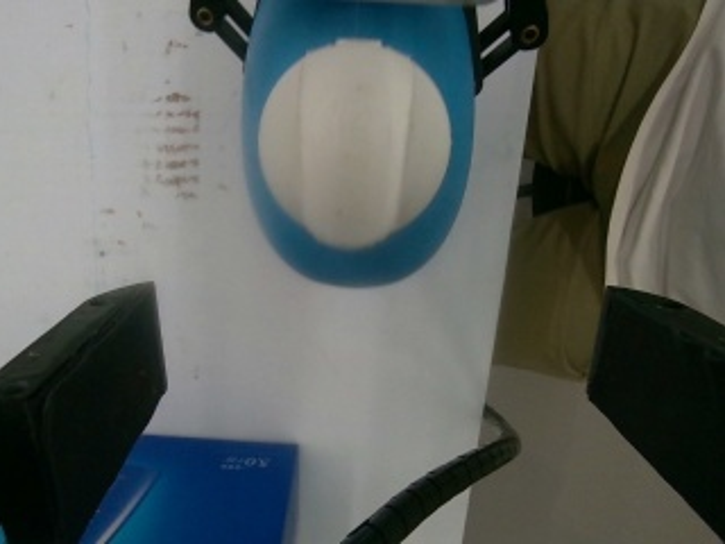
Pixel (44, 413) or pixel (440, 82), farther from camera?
Pixel (440, 82) lies farther out.
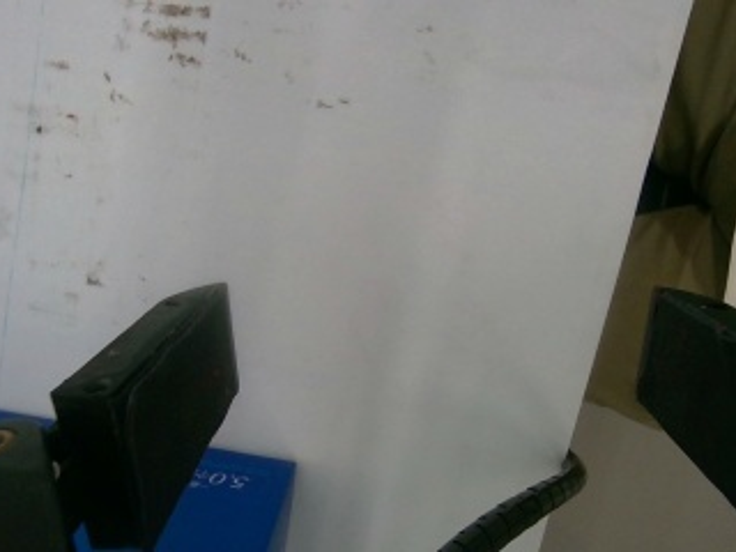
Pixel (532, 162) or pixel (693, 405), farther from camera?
Pixel (532, 162) lies farther out.
